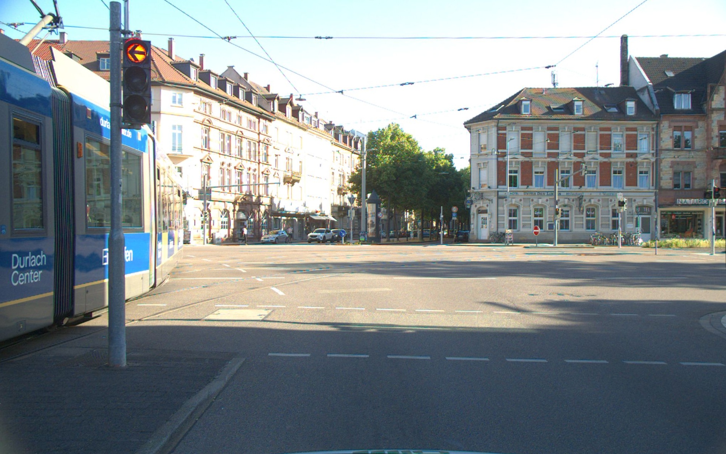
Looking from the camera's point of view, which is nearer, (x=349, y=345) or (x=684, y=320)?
(x=349, y=345)

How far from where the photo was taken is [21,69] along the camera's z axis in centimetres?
630

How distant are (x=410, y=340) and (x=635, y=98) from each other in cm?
6093

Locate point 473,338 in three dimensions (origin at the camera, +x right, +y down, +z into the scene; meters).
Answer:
(1.43, 1.50, 8.32)

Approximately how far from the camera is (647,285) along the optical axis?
15554mm

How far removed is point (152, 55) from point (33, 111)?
147 centimetres

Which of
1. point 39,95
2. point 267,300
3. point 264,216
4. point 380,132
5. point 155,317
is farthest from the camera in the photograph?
point 264,216

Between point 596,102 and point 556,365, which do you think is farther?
point 596,102

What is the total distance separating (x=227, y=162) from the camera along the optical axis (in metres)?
66.1

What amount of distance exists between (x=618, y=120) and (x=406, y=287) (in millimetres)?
49947

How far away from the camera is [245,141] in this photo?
70.0m

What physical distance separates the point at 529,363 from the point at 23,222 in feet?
18.3

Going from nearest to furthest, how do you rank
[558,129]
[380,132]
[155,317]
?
[155,317], [558,129], [380,132]

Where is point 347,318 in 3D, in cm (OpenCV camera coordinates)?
(-34, 140, 946)

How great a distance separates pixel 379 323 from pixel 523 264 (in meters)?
14.3

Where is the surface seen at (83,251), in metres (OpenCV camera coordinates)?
(-3.59, 0.34, 7.68)

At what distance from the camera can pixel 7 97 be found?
600cm

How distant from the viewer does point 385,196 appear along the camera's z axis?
2889 inches

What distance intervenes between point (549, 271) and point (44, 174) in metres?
15.9

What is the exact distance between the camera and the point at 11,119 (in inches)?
252

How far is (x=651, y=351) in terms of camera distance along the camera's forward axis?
7636mm

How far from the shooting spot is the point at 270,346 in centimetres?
749

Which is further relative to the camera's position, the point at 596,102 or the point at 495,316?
the point at 596,102
